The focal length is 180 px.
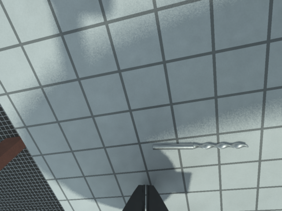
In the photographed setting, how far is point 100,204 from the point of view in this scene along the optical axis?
0.157m

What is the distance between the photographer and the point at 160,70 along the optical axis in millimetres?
100

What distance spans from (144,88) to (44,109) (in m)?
0.070

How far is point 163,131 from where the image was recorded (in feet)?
0.385

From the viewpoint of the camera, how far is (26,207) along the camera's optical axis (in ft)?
5.570

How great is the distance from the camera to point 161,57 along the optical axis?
0.097 meters

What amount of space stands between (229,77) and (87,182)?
13.2 cm

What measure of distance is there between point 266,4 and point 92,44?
0.088 metres

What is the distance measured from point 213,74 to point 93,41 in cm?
6.9

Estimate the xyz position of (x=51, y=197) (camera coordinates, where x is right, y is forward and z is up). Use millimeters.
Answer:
(-805, 1589, -829)

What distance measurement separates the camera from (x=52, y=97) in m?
0.115

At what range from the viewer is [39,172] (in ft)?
4.805

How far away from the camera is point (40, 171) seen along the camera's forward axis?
57.32 inches

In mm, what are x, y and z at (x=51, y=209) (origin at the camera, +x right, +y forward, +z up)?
(-849, 1667, -982)

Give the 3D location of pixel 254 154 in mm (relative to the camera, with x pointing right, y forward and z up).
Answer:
(76, 118, -33)

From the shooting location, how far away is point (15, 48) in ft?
0.338

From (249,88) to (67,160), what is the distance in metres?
0.135
